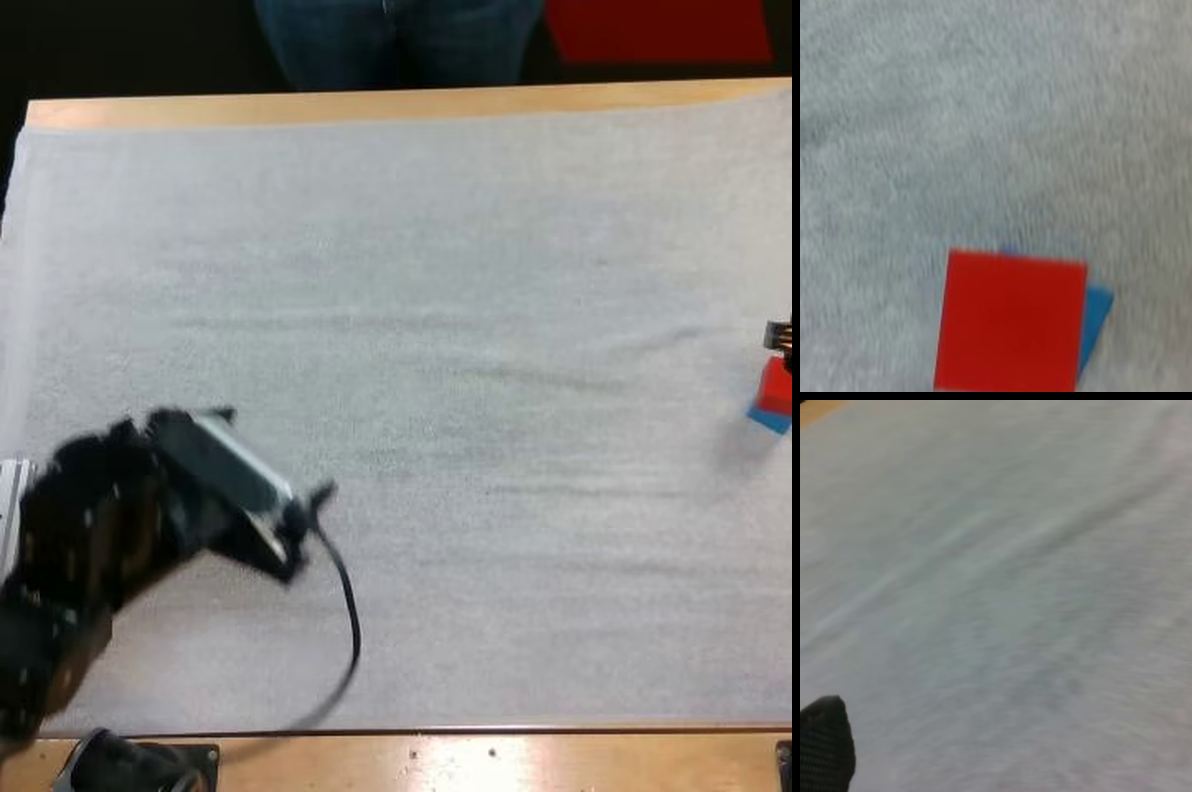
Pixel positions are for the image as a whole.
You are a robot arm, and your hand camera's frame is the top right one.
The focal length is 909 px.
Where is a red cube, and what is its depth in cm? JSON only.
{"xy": [1013, 326], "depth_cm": 25.4}
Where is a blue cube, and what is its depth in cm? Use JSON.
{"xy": [1095, 316], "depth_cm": 31.5}
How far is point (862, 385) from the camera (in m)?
0.32
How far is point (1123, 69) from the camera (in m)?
0.34
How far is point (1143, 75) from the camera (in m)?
0.34
